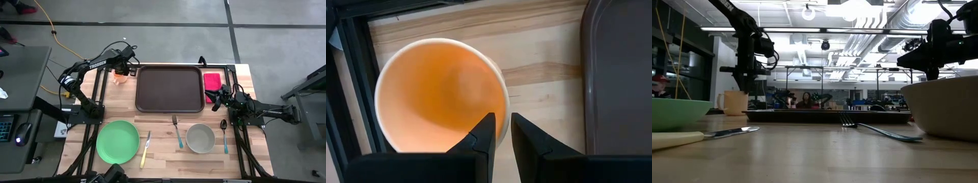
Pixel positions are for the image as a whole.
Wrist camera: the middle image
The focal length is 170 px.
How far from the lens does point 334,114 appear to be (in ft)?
0.636

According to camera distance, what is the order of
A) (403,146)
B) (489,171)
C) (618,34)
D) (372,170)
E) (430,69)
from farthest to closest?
(618,34) > (430,69) > (403,146) > (489,171) > (372,170)

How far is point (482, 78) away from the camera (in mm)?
170

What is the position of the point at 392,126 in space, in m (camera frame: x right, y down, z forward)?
(-0.065, 0.022, 0.109)

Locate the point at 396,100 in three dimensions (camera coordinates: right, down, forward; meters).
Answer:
(-0.066, 0.005, 0.115)

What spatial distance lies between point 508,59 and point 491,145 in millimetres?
122

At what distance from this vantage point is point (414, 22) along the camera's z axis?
179 millimetres

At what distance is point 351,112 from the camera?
20.6cm

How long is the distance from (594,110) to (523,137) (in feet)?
0.406

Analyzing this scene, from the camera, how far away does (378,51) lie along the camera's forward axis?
191 mm

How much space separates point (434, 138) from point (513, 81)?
10.1cm

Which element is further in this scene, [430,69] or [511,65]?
[511,65]

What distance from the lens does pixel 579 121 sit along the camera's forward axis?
0.183 metres

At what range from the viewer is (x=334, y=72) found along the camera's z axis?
0.196m

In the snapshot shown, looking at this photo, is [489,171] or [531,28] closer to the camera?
[489,171]

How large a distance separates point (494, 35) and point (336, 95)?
202mm

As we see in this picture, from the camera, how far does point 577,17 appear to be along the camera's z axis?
16.4 cm
